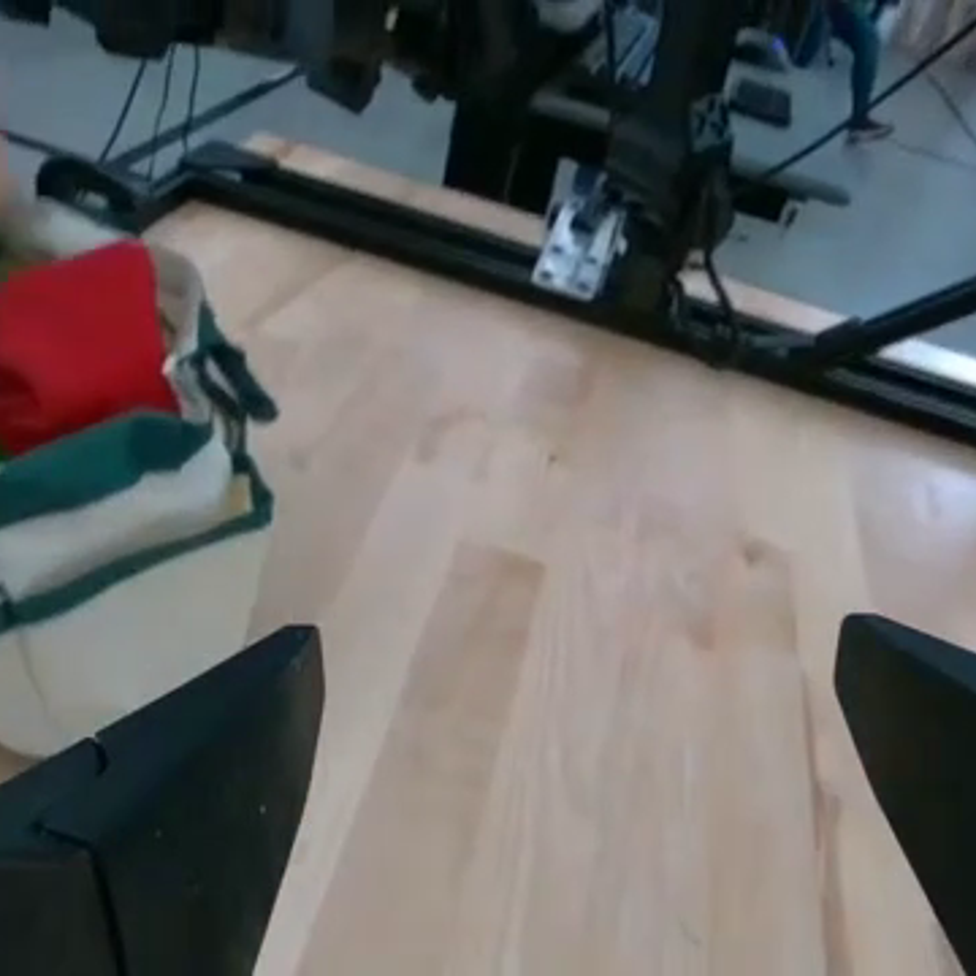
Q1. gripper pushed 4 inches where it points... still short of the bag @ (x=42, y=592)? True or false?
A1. true

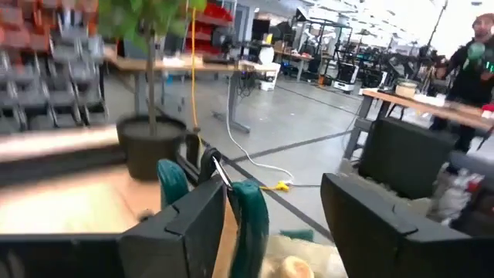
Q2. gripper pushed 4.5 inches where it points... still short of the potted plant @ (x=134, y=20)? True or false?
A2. true

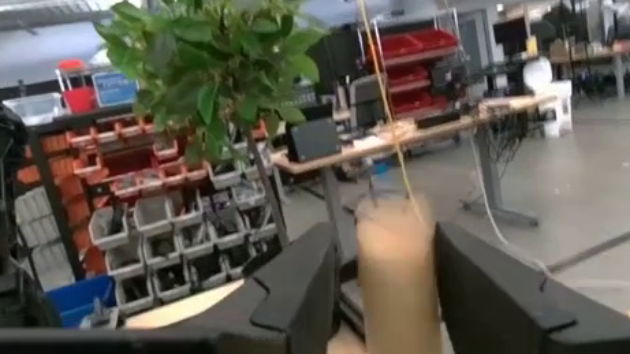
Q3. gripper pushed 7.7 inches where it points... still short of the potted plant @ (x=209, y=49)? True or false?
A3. true

